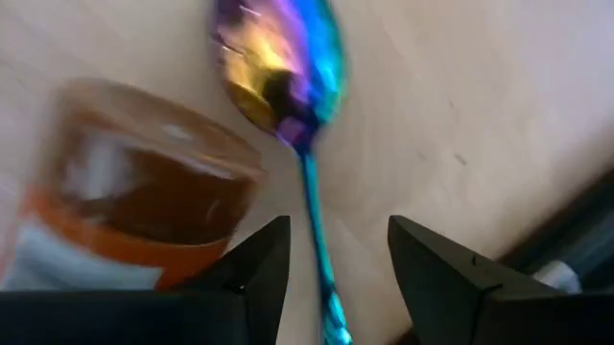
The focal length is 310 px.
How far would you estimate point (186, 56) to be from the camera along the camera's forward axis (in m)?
0.09

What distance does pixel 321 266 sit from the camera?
13.5cm

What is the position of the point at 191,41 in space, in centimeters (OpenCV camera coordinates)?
(-3.4, -3.8, 8.9)

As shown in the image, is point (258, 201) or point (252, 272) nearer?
point (252, 272)

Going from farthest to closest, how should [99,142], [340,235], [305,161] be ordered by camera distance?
[340,235]
[305,161]
[99,142]

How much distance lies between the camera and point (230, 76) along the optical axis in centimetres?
8.6

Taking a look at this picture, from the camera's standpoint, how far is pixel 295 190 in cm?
11.7

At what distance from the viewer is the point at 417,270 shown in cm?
8.3

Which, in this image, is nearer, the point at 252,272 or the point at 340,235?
the point at 252,272

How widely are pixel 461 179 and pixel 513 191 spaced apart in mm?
37

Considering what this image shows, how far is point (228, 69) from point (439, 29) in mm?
78

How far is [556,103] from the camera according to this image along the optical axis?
144mm

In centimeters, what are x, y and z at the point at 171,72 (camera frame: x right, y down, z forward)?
(-4.0, -3.0, 9.0)

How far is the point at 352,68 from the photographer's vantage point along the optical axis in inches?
4.21

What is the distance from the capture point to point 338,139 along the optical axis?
0.12 meters

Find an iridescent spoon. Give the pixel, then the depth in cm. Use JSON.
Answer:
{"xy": [282, 66], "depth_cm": 8.7}

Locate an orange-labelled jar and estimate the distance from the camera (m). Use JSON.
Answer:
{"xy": [125, 206], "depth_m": 0.064}

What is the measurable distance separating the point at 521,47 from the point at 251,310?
5.62 inches
